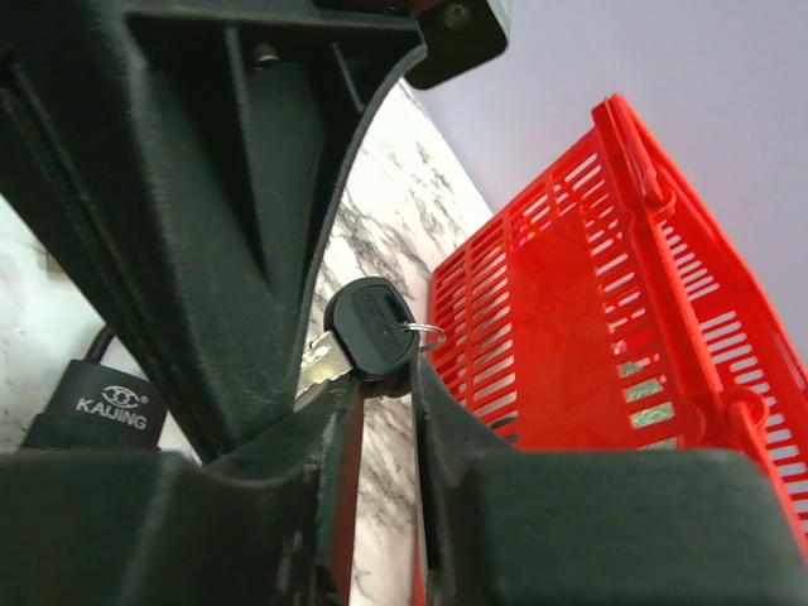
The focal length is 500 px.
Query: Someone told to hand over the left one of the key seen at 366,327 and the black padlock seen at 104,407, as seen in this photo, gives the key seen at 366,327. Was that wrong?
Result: yes
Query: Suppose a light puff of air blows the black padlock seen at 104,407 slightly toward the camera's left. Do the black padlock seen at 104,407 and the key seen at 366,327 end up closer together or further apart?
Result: further apart
